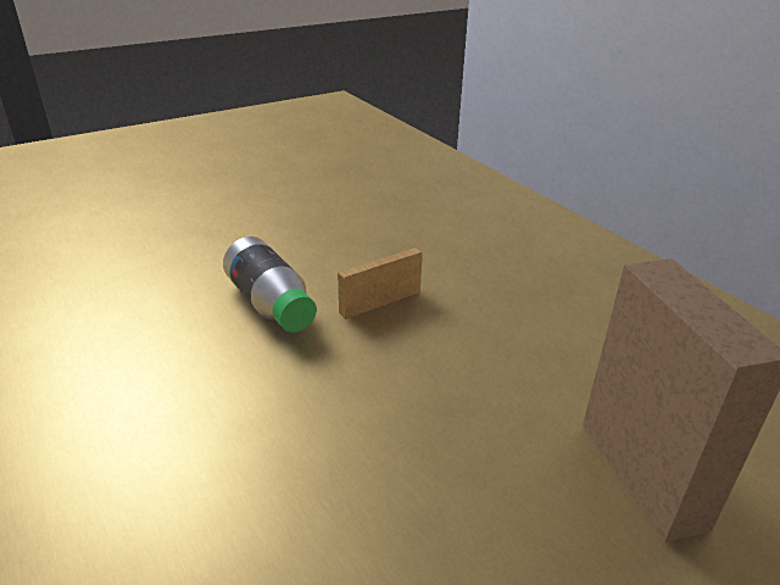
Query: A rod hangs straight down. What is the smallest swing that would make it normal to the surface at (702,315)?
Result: 0 deg
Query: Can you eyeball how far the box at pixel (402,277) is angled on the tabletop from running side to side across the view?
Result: 33 deg
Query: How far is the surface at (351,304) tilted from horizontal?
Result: 90 deg
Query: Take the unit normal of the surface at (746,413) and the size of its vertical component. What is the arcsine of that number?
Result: 0 deg
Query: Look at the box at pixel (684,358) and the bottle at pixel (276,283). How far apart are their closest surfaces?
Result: 20.3cm
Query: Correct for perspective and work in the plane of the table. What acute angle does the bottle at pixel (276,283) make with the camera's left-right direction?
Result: 56 deg
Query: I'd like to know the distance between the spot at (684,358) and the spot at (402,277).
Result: 25.1cm
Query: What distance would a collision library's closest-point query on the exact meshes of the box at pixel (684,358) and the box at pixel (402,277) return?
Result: 18.0cm
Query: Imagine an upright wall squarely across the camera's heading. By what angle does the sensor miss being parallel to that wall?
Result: 34 deg
